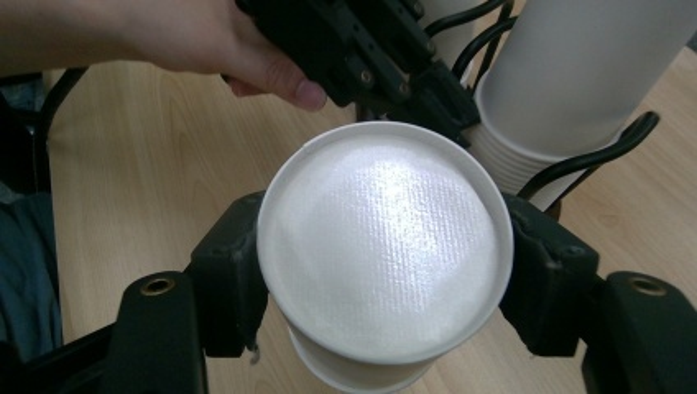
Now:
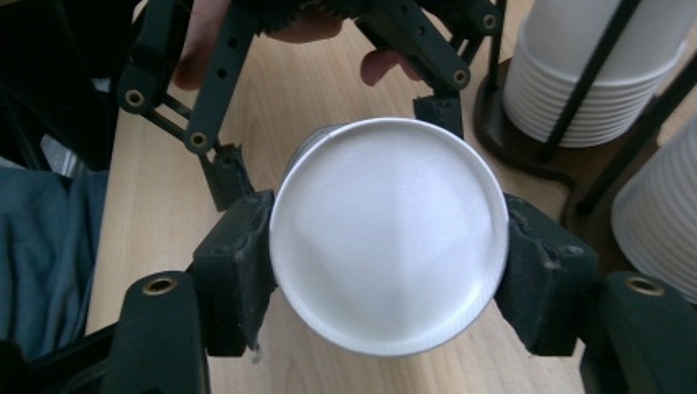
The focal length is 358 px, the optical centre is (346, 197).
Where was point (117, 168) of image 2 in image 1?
[59, 188]
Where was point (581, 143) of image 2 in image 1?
hidden
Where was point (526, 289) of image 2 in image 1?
on the gripper
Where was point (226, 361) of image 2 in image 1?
hidden
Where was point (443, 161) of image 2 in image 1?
moved
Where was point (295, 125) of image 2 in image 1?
[218, 135]
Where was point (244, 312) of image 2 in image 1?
on the gripper
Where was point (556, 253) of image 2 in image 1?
on the gripper
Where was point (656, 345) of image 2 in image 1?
on the gripper
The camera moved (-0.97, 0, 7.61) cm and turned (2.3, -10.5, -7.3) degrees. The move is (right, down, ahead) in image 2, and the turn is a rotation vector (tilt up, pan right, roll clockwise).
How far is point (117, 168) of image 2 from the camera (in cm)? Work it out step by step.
In image 1: (59, 188)
Lens distortion: small
Without the rotation = (59, 188) rotated by (-2.3, 10.5, 7.3) degrees = (156, 174)
Disparity in x = 156 - 117 = 39 px
Pixels from centre = 156 - 346 = -190 px
Depth = (focal length × move right - pixels from centre × move ahead) / disparity = (358 × (-0.97) - (-190) × 7.61) / 39 = (-347.26 - (-1445.9)) / 39 = 1098.64 / 39 = 28.2 cm
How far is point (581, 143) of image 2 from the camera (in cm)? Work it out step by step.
In image 1: hidden, so can't triangulate
Estimated depth ≈ 20.7 cm
